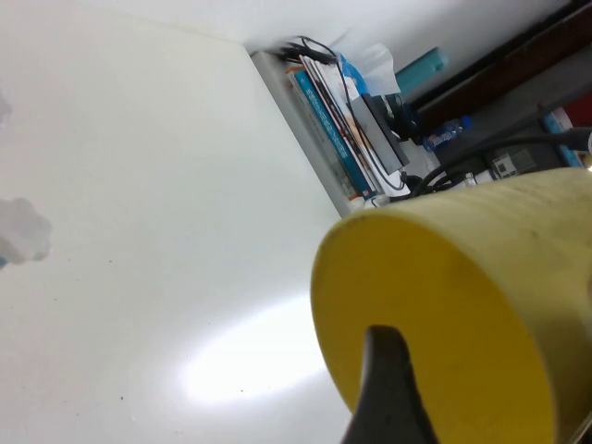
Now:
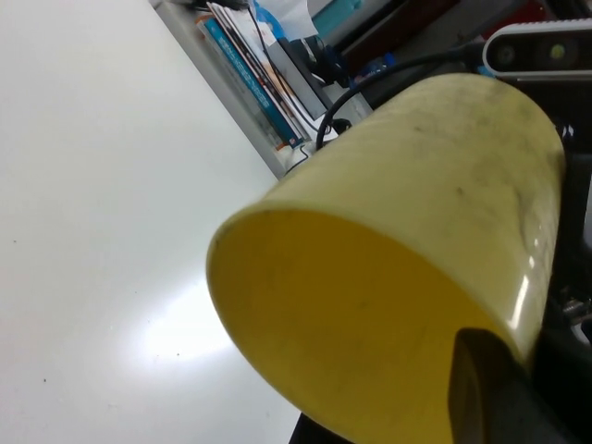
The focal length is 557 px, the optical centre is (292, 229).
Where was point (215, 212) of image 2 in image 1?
[286, 254]
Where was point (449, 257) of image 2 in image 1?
moved
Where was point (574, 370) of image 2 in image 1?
on the gripper
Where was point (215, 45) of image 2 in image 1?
[302, 95]
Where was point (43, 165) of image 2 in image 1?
[141, 193]
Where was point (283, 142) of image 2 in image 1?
[356, 193]
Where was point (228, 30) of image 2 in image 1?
[317, 82]
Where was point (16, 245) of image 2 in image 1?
[111, 265]
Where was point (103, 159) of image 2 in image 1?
[192, 193]
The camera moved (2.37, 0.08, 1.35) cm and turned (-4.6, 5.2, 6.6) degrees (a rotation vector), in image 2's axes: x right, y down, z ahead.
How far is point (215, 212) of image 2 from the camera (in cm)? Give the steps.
Same point in image 1: (286, 254)
Lens distortion: small
Without the rotation = (286, 254) rotated by (4.6, -5.2, -6.6) degrees = (236, 213)
Parallax in x = 236 - 215 = 21 px
Pixels from centre = 236 - 292 = -56 px
Depth = (focal length * move right - pixels from centre * move ahead) / parallax = (557 * 2.37 - (-56) * 1.35) / 21 = (1320.09 - (-75.6)) / 21 = 1395.69 / 21 = 66.5 cm
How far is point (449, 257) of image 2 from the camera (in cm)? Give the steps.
Same point in image 1: it moved, so can't triangulate
Depth by eye ~ 9.7 cm
